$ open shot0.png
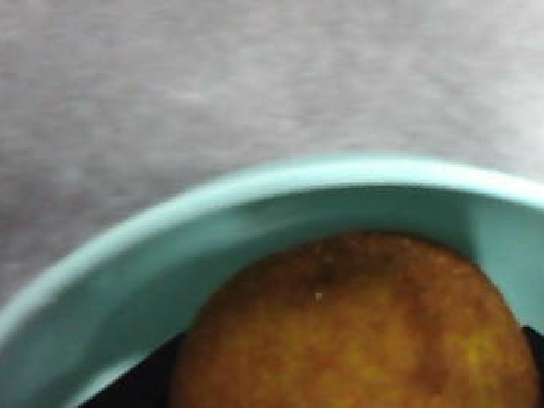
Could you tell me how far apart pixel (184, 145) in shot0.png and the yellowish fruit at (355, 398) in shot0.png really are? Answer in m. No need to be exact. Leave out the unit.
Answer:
0.07
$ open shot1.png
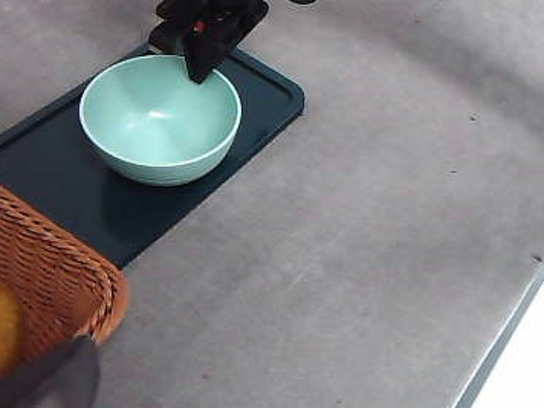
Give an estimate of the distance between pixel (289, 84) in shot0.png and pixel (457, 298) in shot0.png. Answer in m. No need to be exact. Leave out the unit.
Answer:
0.06
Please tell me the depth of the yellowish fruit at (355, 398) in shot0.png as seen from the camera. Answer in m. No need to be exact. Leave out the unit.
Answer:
0.08
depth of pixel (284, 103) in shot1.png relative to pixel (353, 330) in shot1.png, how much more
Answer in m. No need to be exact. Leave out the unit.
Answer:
0.14
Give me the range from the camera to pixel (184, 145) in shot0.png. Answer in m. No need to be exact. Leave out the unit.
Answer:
0.14
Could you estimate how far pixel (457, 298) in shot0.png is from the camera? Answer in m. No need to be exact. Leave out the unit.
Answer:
0.09
